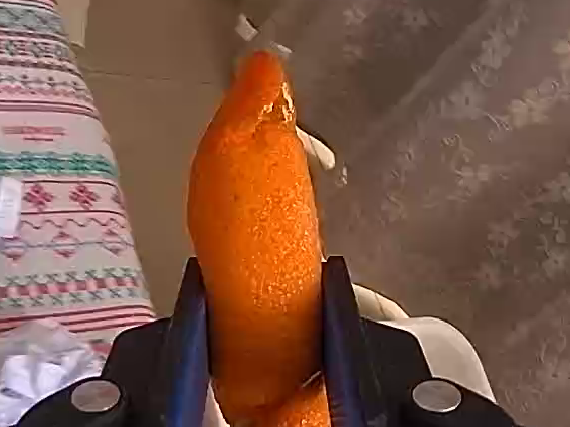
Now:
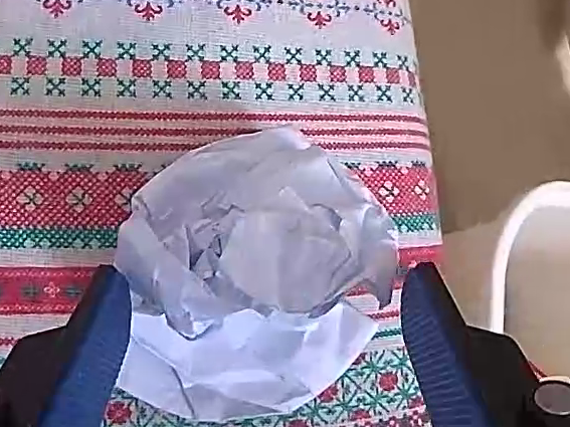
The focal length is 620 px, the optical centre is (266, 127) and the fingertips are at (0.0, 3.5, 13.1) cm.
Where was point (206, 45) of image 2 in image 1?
out of view
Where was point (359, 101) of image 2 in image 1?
[98, 300]
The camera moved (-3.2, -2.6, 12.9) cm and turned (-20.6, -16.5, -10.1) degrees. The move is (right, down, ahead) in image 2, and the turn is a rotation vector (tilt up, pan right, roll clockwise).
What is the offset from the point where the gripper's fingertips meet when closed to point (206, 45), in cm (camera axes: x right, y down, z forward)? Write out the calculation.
Same point in image 1: out of view, so can't triangulate
Depth by eye ≈ 20.0 cm
Right of the camera = (x - centre x) × depth / focal length = (206 - 266) × 20.0 / 620 = -1.9 cm
Down from the camera = (y - centre y) × depth / focal length = (45 - 127) × 20.0 / 620 = -2.6 cm
Offset = (right, down, depth) - fingertips = (-1.9, -2.6, 20.0) - (0.0, 3.5, 13.1) = (-1.9, -6.1, 6.9) cm
If I closed now, would that point be between the fingertips? no
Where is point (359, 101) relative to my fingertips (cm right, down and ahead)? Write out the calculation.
Same point in image 1: (98, 300)
Lens distortion: too large to triangulate
Depth by eye ≈ 21.3 cm
Right of the camera = (x - centre x) × depth / focal length = (359 - 266) × 21.3 / 620 = 3.2 cm
Down from the camera = (y - centre y) × depth / focal length = (101 - 127) × 21.3 / 620 = -0.9 cm
Offset = (right, down, depth) - fingertips = (3.2, -0.9, 21.3) - (0.0, 3.5, 13.1) = (3.2, -4.4, 8.2) cm
If I closed now, would that point be between the fingertips? no
